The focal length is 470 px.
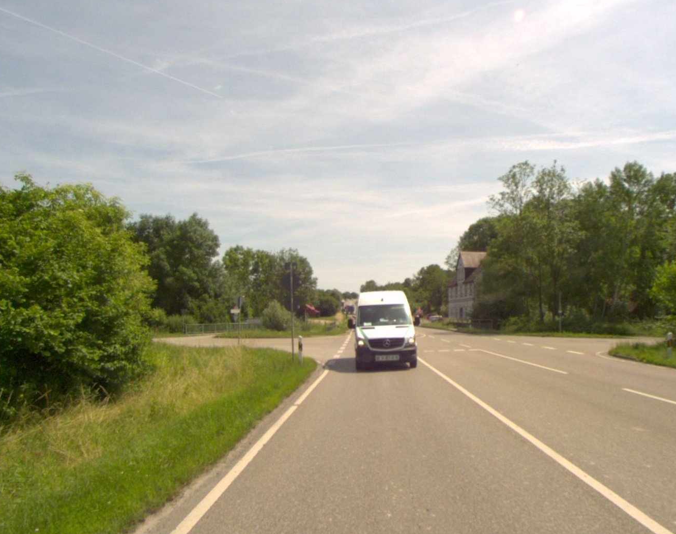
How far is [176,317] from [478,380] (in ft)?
143

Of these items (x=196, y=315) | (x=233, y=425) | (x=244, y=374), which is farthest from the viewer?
(x=196, y=315)

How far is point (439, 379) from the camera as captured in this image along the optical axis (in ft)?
39.9

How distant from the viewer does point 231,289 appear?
61.1 meters

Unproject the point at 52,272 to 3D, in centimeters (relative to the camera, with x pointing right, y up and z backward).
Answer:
(-435, -13, -758)

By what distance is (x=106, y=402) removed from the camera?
35.7 ft

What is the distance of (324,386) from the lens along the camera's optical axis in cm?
1187

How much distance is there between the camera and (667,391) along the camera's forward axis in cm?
947

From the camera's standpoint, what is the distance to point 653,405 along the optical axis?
793cm

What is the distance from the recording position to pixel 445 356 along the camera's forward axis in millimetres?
19262

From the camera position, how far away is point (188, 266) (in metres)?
56.6

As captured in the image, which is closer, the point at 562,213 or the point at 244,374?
the point at 244,374

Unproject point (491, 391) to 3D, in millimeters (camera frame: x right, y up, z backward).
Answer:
(3415, -2757, -9940)

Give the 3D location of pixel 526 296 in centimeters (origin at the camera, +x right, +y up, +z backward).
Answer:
(2530, -407, -6100)

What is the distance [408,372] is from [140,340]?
24.7ft

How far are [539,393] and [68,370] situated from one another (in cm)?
967

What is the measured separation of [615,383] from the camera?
419 inches

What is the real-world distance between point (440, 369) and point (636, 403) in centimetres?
685

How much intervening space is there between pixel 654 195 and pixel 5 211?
4527 centimetres

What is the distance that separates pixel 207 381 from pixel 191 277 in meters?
42.4

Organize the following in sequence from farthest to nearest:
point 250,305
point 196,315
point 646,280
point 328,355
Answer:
1. point 250,305
2. point 196,315
3. point 646,280
4. point 328,355

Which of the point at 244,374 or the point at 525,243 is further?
the point at 525,243

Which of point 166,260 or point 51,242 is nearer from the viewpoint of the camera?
point 51,242
